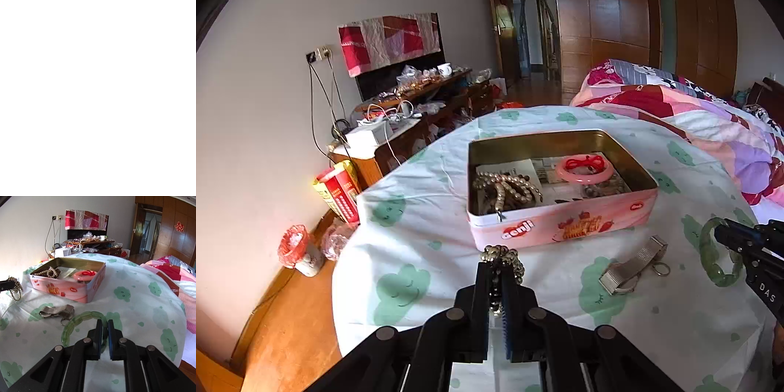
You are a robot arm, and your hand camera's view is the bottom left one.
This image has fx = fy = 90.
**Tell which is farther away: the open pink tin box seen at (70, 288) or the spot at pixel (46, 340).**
The open pink tin box seen at (70, 288), I'd say.

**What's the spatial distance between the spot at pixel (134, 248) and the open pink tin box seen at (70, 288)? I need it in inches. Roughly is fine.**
Close to 139 in.

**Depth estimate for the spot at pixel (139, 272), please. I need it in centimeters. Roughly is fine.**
About 34 cm from the camera.

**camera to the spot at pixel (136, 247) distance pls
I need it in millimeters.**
Approximately 3090 mm.

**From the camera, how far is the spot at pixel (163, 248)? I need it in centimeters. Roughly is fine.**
I'd estimate 207 cm.

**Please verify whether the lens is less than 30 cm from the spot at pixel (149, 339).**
Yes

